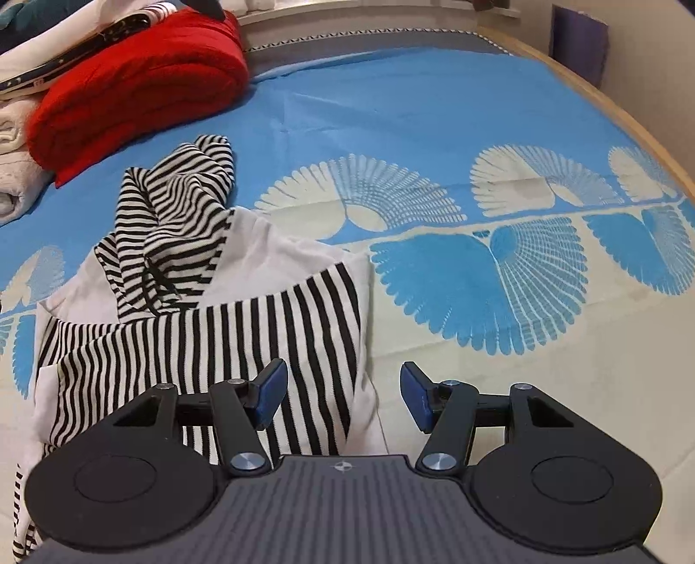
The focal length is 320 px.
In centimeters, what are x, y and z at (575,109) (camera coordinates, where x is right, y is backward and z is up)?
(51.9, -50.3, 40.7)

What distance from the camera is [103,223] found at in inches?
17.65

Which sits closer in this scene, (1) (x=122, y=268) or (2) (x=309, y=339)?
(2) (x=309, y=339)

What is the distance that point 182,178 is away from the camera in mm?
386

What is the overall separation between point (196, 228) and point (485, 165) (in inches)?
15.60

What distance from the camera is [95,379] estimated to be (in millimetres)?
286

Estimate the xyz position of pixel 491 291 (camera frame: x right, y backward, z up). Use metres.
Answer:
(0.149, -0.304, 0.000)

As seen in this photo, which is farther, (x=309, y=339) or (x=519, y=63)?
(x=519, y=63)

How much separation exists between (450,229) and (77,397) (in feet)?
1.610

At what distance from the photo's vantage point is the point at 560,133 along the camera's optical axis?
452 mm

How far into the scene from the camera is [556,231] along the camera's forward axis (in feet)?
1.104

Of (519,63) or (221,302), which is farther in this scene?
(519,63)

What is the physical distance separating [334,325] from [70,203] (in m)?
0.682

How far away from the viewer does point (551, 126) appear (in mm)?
466

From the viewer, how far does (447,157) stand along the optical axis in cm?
42.5

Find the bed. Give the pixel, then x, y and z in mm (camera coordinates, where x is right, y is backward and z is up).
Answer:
[435,113], at (162, -499, 315)

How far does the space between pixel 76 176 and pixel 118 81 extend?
0.955 feet

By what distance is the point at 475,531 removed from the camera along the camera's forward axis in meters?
0.038
